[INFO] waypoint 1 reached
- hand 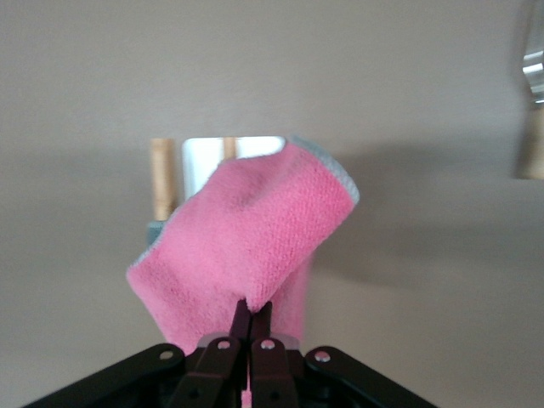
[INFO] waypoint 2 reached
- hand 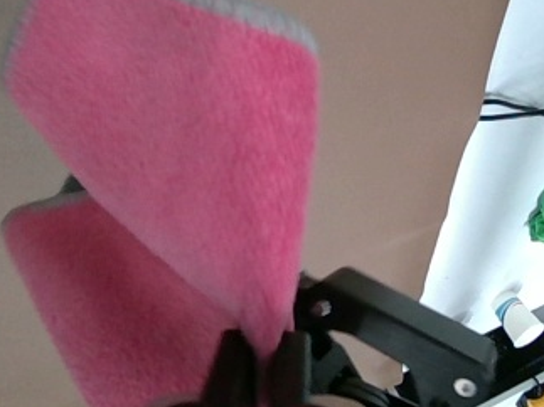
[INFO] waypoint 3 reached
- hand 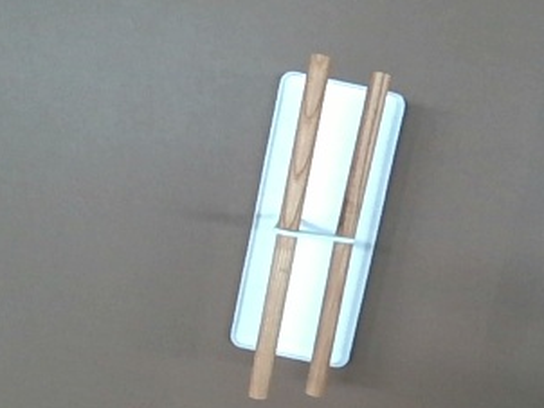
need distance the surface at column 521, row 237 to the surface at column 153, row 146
Roughly 32.3 centimetres

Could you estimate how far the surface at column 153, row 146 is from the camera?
Roughly 61.1 centimetres

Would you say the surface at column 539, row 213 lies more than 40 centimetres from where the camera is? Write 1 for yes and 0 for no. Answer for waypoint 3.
1

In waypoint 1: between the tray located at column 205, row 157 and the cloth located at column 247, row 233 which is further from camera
The tray

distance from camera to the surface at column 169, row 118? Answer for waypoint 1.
Roughly 33.9 centimetres

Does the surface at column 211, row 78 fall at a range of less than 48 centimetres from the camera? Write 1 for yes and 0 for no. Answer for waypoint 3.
0

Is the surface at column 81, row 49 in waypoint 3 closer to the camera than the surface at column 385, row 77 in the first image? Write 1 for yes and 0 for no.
0

